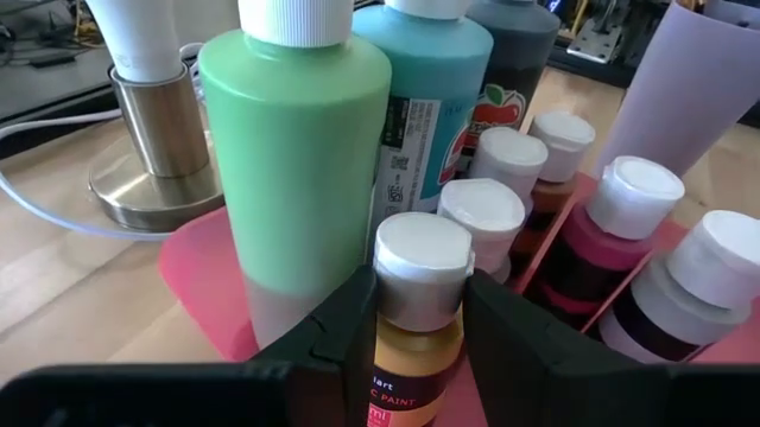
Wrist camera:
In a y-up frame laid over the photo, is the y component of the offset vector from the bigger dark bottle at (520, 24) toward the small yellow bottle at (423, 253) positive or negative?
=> negative
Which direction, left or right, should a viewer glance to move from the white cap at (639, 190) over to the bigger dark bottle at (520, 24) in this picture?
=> left
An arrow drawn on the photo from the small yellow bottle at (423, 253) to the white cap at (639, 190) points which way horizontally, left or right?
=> right
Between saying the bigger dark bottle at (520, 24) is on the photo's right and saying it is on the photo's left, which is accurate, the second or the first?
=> the first
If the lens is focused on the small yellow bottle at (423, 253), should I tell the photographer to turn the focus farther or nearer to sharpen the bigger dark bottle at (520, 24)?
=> farther
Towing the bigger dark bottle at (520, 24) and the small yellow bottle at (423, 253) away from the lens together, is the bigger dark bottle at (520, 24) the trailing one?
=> no
